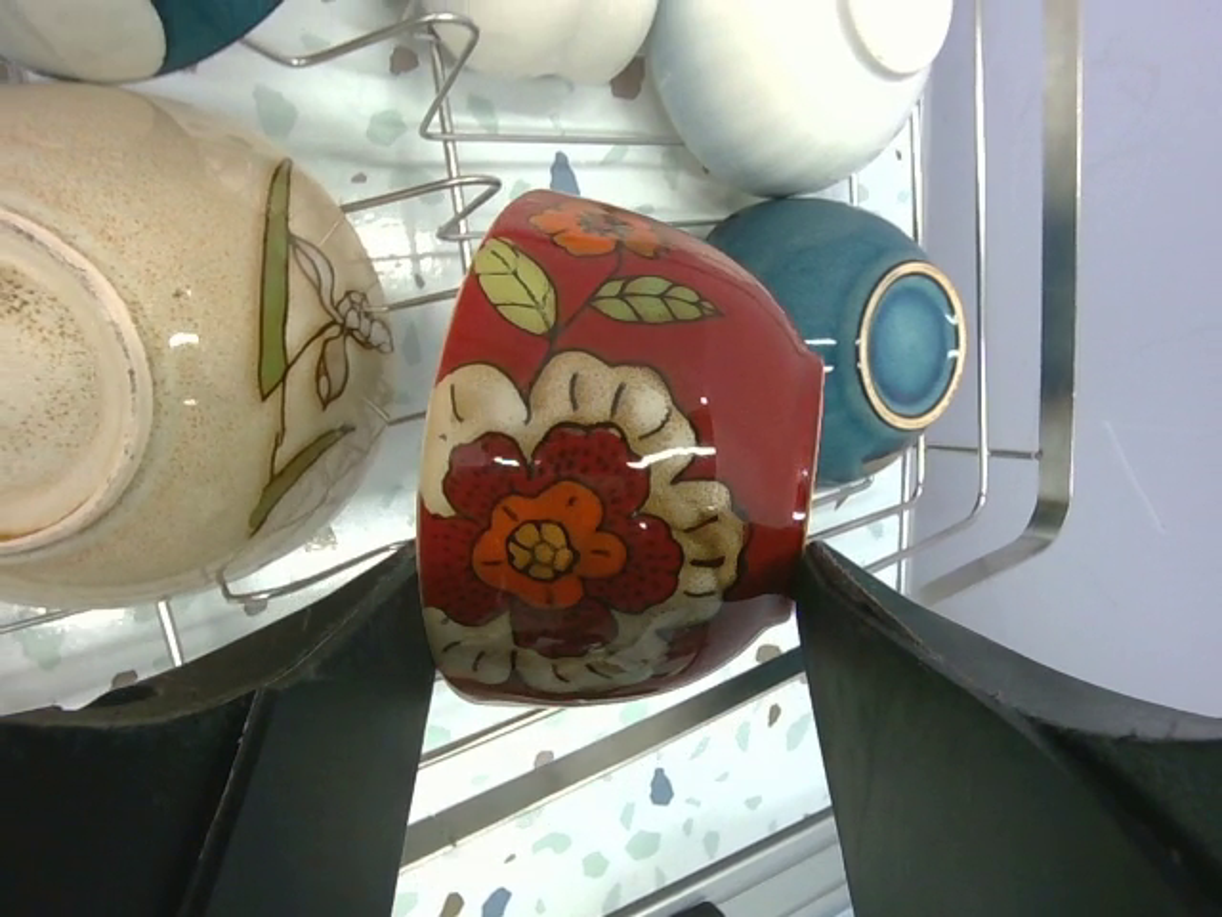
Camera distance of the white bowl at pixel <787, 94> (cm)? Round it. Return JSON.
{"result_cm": 25}
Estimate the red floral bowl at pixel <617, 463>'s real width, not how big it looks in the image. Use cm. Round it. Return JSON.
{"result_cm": 7}
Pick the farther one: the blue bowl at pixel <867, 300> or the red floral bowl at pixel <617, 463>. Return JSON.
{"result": "blue bowl"}
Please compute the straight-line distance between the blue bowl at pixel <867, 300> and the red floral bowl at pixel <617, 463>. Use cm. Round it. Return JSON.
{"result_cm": 16}
